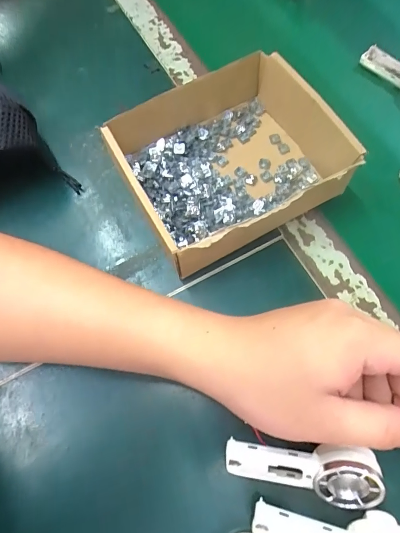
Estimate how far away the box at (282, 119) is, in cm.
30.6
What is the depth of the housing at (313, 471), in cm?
23.0
